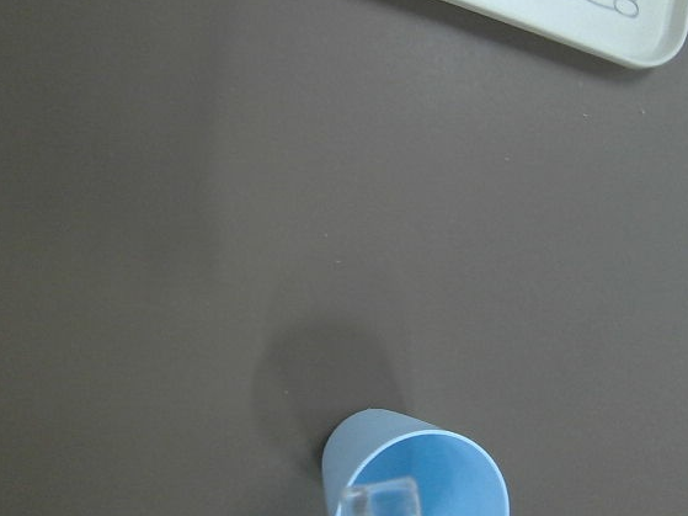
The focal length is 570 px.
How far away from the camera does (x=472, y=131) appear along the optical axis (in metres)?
0.336

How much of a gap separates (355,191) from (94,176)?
135mm

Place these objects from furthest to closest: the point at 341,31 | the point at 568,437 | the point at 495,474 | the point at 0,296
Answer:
the point at 568,437 > the point at 341,31 > the point at 0,296 > the point at 495,474

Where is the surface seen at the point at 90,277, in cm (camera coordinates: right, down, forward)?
(-12.7, 1.0, 28.7)

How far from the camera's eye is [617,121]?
0.358 m

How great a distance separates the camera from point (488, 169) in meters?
0.338

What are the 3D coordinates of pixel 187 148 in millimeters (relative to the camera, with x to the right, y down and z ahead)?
(-81, -57, 299)

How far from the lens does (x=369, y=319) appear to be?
1.048ft

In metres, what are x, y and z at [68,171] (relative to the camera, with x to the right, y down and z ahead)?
(-0.137, -0.043, 0.286)

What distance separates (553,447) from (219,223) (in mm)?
236

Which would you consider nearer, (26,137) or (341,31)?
(26,137)

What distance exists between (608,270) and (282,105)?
8.72 inches

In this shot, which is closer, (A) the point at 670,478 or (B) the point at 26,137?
(B) the point at 26,137

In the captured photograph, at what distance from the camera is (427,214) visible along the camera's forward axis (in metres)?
0.328

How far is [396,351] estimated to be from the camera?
1.058ft

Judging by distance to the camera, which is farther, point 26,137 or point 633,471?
point 633,471

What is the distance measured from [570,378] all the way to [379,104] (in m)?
0.200

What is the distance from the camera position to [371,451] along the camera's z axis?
0.793 feet

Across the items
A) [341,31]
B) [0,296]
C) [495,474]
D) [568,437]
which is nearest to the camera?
[495,474]

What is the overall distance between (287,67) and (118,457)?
0.728 ft

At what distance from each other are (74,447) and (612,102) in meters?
0.365

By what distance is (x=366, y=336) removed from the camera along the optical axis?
1.046 ft

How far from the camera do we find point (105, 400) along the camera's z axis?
288 mm
